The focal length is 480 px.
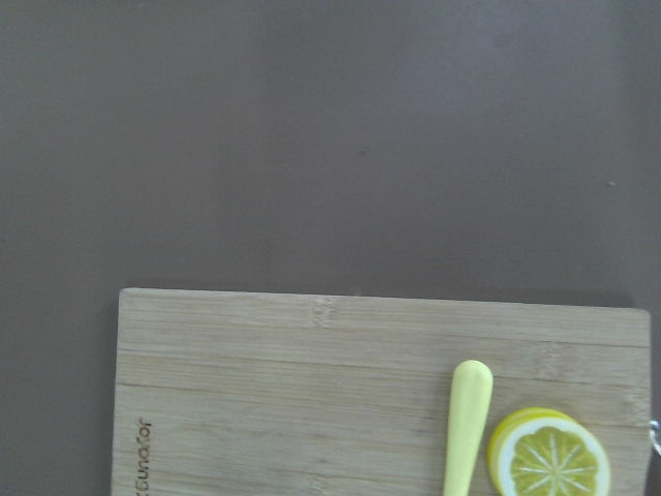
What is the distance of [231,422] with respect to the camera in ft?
1.016

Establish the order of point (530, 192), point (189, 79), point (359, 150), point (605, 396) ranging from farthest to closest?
point (189, 79) → point (359, 150) → point (530, 192) → point (605, 396)

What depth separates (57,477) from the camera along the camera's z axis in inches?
13.70

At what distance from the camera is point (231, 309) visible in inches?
12.34

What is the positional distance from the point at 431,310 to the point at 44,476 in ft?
1.009

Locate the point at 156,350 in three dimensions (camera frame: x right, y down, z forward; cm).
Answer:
(-11.8, 7.0, 32.2)

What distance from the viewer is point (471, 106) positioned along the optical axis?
1.002ft

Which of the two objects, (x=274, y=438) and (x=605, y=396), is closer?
(x=605, y=396)

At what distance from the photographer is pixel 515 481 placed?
0.853 ft

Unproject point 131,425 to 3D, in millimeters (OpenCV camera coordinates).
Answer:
(-135, 121, 322)

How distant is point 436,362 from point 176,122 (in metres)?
0.242

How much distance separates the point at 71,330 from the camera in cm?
35.1

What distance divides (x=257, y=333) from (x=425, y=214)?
0.133 m

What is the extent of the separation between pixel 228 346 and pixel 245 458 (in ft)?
0.235

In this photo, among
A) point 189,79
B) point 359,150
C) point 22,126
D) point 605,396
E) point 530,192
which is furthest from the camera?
point 22,126

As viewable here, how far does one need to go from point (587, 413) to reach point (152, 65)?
1.197ft

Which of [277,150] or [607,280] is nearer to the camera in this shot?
[607,280]

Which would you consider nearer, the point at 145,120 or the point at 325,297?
the point at 325,297

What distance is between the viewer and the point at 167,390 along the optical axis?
1.046ft

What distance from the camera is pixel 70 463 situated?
346mm

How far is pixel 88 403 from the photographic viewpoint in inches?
13.61

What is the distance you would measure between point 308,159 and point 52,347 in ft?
0.772

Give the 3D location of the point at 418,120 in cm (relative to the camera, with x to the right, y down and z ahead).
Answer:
(5.7, -8.2, 31.1)
